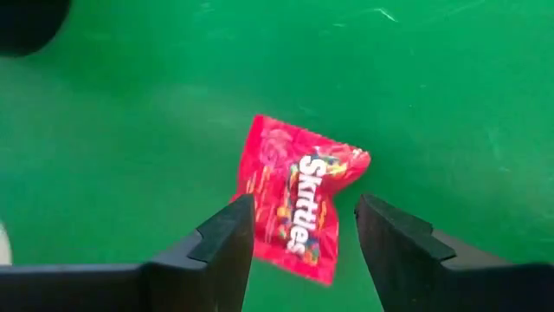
Which has the larger depth value, pixel (x=146, y=29) or the red candy packet at (x=299, y=204)?
[A] the red candy packet at (x=299, y=204)
[B] pixel (x=146, y=29)
B
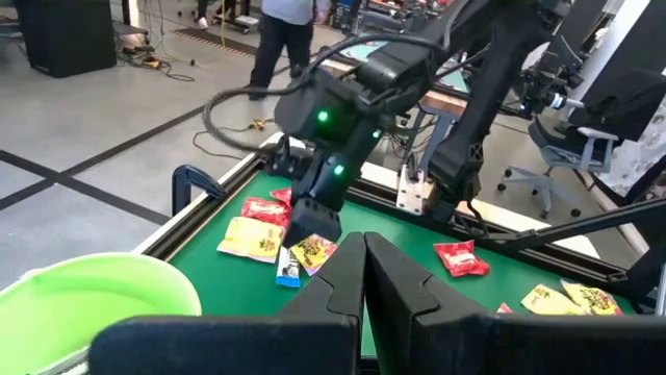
Which has the larger depth value, the green bucket at (x=94, y=297) or pixel (x=46, y=190)?
[A] pixel (x=46, y=190)
[B] the green bucket at (x=94, y=297)
A
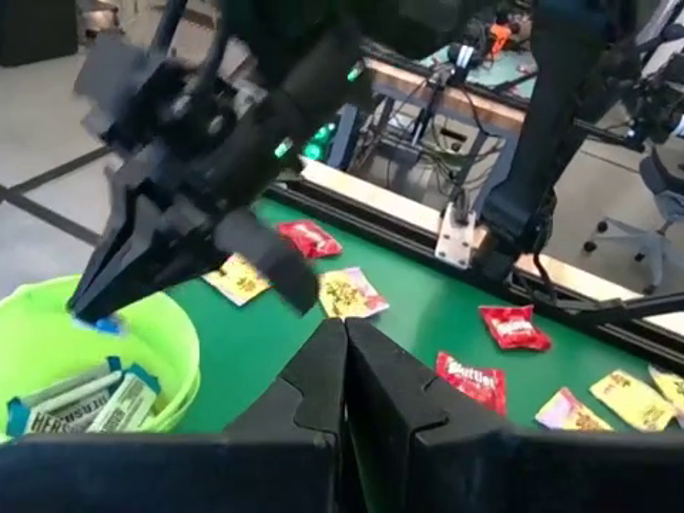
Which has the larger depth value, the green bucket at (x=74, y=362) or pixel (x=529, y=224)?
[A] the green bucket at (x=74, y=362)
[B] pixel (x=529, y=224)
B
